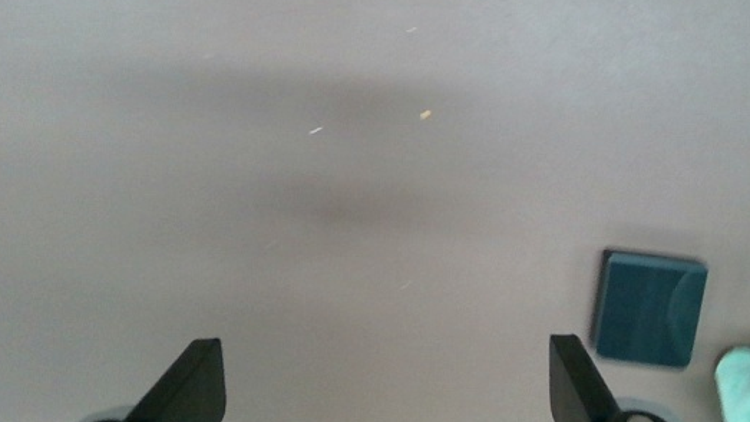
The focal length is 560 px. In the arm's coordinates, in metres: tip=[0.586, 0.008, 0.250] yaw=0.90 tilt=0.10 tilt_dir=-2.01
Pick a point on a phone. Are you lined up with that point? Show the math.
Phone: pixel (651, 309)
Where the gripper would land: (438, 178)
Offset right in the picture ≈ 0.155 m
Offset up in the picture ≈ -0.096 m
Picture right, in the arm's axes = (cos(yaw), sin(yaw)) = (cos(0.90), sin(0.90)) = (0.622, 0.783)
Picture up, in the arm's axes = (-sin(yaw), cos(yaw)) = (-0.783, 0.622)
Move = offset right × picture right + offset up × picture up = 0.155 × (0.622, 0.783) + (-0.096) × (-0.783, 0.622) = (0.172, 0.062) m
Target = tip + move = (0.586, 0.008) + (0.172, 0.062) = (0.758, 0.070) m
Length of the move = √(0.172² + 0.062²) = 0.183 m
Lined up (within 0.02 m)? 0.183 ≥ 0.02, so no
